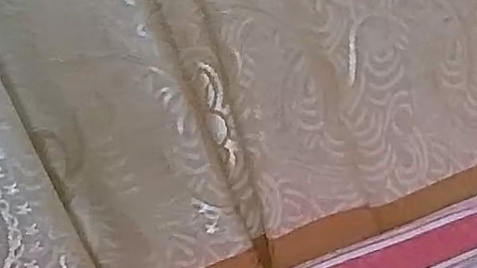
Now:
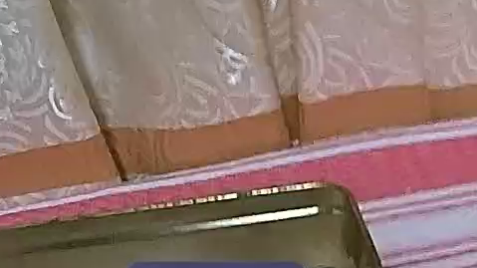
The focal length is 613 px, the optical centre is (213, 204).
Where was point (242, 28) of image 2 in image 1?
[212, 186]
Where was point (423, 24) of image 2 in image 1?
[356, 154]
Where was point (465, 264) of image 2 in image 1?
out of view
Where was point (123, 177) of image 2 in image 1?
out of view
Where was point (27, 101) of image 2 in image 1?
out of view
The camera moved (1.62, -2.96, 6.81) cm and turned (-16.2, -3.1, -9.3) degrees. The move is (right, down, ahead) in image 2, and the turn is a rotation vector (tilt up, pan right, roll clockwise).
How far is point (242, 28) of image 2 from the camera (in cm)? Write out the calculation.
Match in image 1: (212, 186)
Lens distortion: too large to triangulate
Estimated depth ≈ 33.3 cm
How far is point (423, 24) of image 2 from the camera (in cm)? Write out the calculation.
Match in image 1: (356, 154)
Lens distortion: too large to triangulate
Estimated depth ≈ 33.8 cm
